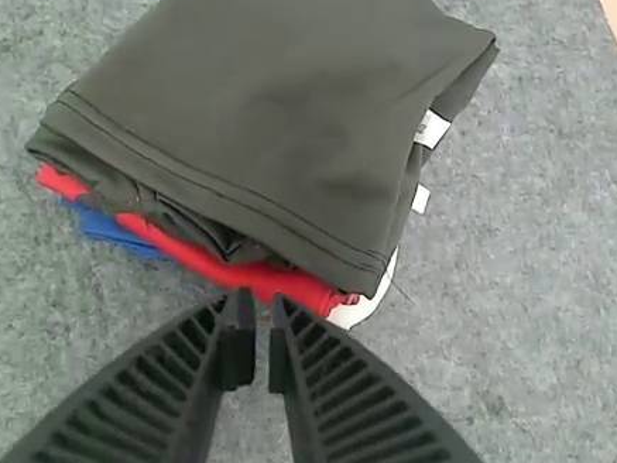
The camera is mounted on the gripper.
nearer item, the red shirt at (185, 249) vs pixel (307, 411)	pixel (307, 411)
pixel (445, 7) depth beyond the blue shirt at (108, 226) (millimeters)	118
nearest to cam (pixel (568, 391)|pixel (600, 59))	pixel (568, 391)
depth at the dark olive shirt at (284, 91) (millimeters)	276
pixel (146, 177) / the red shirt at (185, 249) distance (millimeters)	39
pixel (123, 260) range from camera (millimeters)	303
